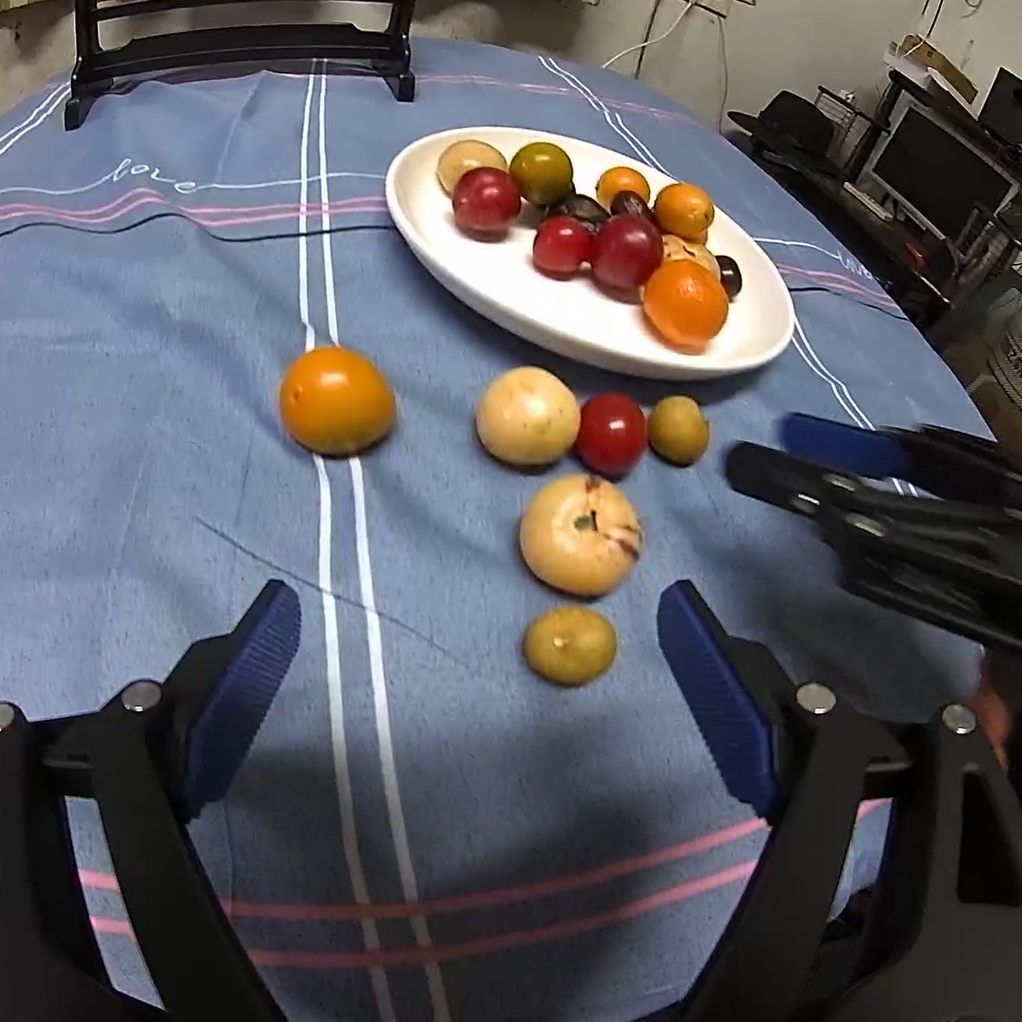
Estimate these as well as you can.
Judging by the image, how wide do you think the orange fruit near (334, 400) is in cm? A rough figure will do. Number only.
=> 4
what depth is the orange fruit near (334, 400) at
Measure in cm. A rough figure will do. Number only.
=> 18
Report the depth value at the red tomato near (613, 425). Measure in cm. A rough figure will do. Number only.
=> 21
